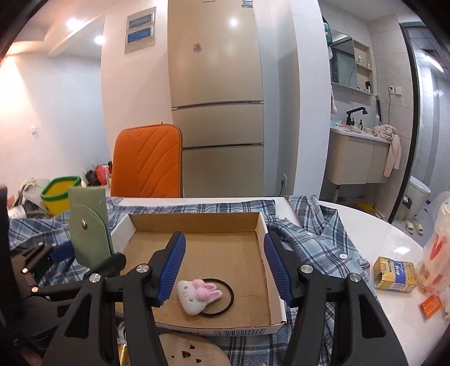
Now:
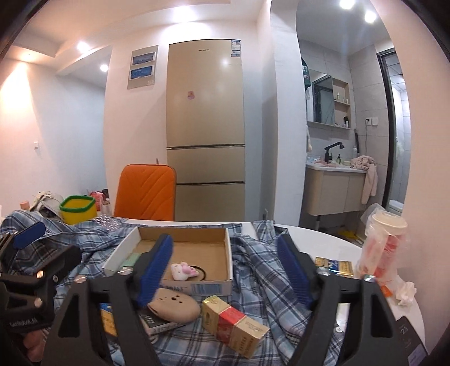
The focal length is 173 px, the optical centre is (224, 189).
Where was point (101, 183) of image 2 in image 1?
[106, 156]
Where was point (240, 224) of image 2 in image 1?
[273, 201]
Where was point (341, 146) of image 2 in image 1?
[364, 112]
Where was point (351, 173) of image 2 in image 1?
[375, 142]
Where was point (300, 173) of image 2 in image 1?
[324, 137]
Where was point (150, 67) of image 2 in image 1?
[148, 29]
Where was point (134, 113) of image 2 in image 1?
[134, 77]
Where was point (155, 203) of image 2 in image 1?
[156, 175]
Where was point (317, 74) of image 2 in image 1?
[337, 34]
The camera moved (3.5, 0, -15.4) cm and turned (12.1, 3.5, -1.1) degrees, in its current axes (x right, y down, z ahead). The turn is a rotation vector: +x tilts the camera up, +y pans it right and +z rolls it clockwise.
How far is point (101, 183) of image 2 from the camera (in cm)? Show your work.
Match in image 1: (106, 156)
Lens distortion: too large to triangulate
Estimated depth ≈ 281.2 cm
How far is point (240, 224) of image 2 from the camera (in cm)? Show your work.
Match in image 1: (273, 201)
Lens distortion: small
Corrected for the turn = (273, 201) rotated by (-12.1, -3.5, 1.1) degrees = (263, 239)
Disparity in x = 263 − 240 = 23 px
Pixels from centre = 263 − 224 = 39 px
Depth = (focal length × move right − pixels from centre × move ahead) / disparity = (173 × 3.5 − 39 × (-15.4)) / 23 = (605.5 − (-600.6)) / 23 = 1206.1 / 23 = 52.4 cm
